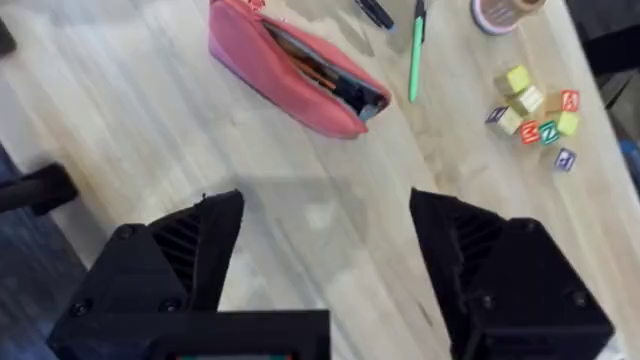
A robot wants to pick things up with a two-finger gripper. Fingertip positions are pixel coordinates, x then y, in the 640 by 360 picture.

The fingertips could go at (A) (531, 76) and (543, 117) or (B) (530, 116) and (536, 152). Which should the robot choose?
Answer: B

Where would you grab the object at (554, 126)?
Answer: [[529, 118], [535, 151]]

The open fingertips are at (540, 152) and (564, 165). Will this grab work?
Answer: Yes

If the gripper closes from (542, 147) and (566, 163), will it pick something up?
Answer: Yes

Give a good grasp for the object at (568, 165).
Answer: [[552, 173], [555, 144]]

